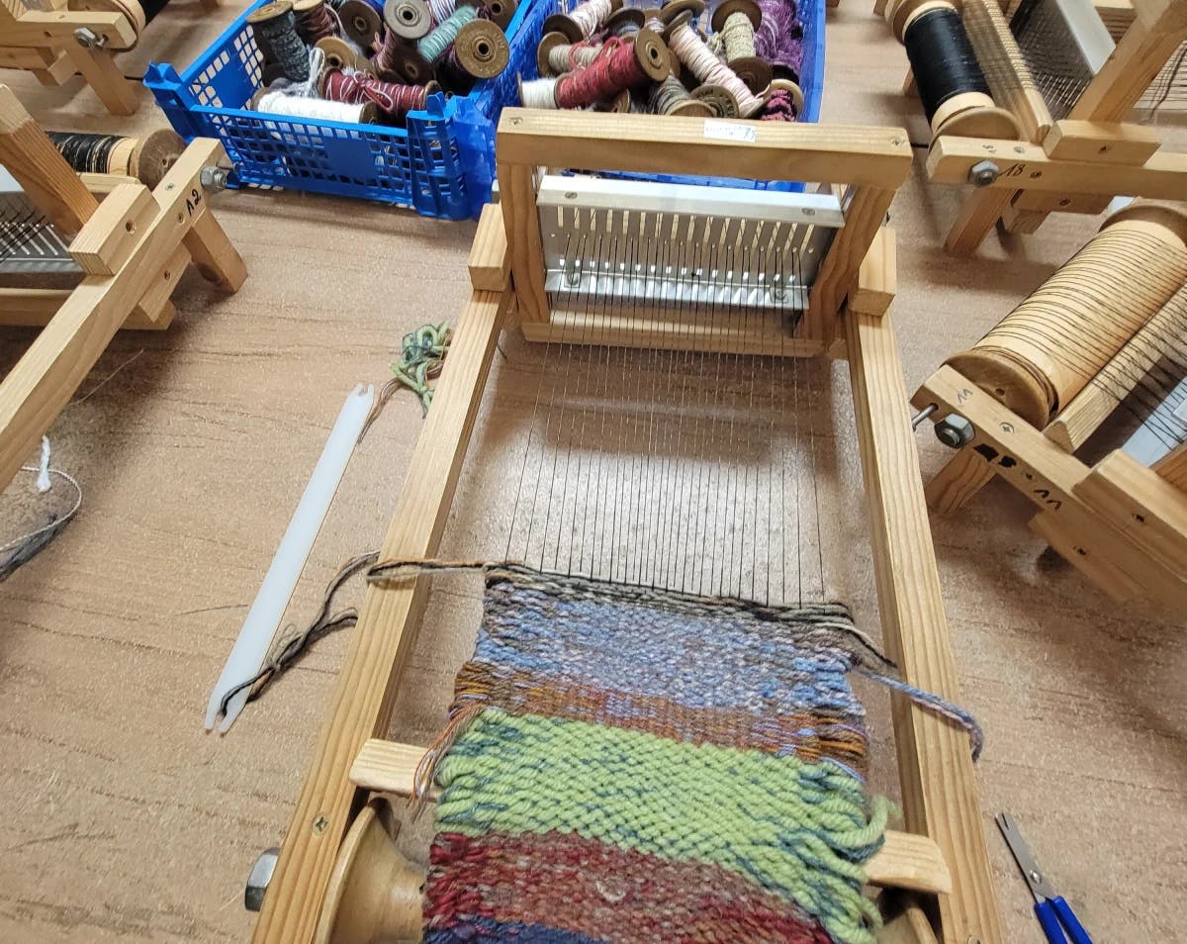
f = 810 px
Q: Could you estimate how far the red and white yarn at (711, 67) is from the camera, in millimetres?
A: Roughly 672 millimetres.
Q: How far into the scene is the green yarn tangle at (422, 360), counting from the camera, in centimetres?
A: Depth: 56.6 centimetres.
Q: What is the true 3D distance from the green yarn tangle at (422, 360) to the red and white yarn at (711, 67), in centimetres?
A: Somewhere around 35.3 centimetres.
